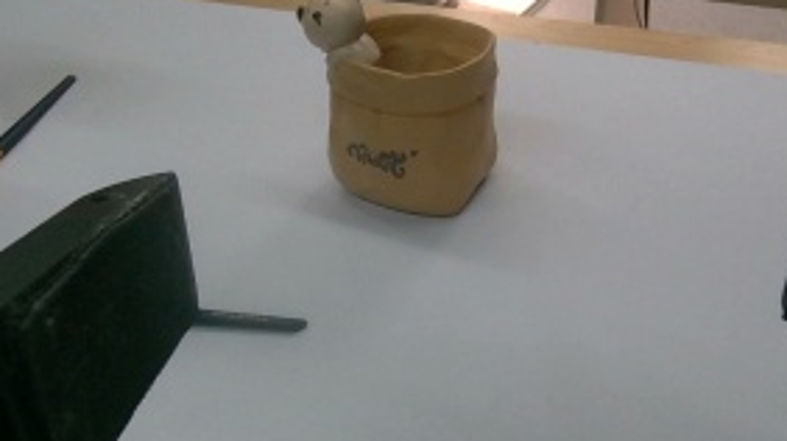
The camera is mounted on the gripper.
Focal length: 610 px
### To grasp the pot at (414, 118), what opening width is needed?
7.5cm

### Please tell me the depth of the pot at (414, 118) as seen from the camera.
26.5cm

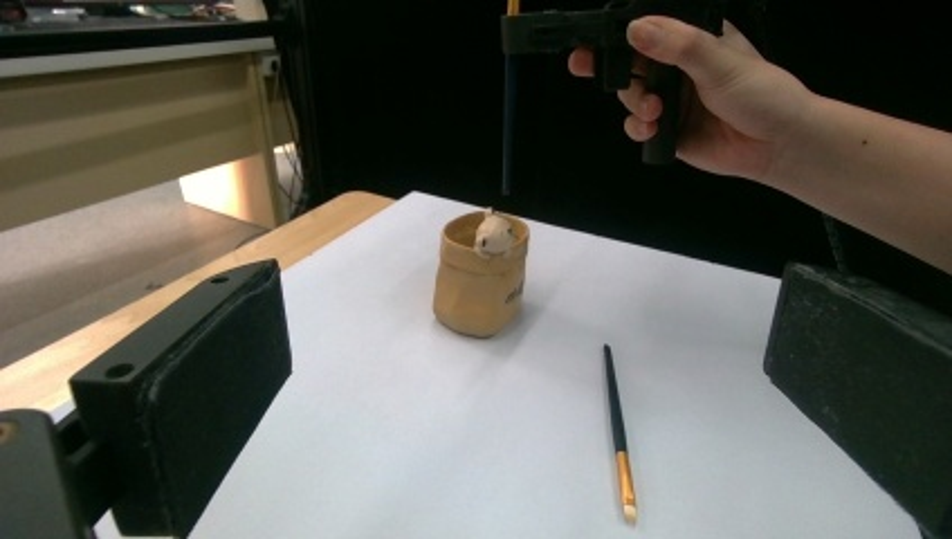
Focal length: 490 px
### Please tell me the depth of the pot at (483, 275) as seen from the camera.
37.1cm

